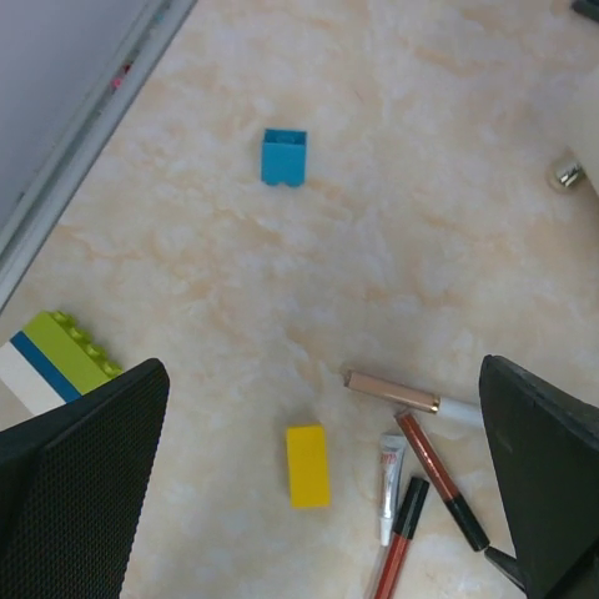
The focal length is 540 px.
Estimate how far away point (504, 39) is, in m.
0.43
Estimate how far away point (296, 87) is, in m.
0.42
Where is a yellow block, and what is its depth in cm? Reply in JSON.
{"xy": [305, 437], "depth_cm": 34.6}
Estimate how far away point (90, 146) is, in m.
0.42
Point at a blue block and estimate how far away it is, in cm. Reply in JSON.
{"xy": [282, 142], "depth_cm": 37.8}
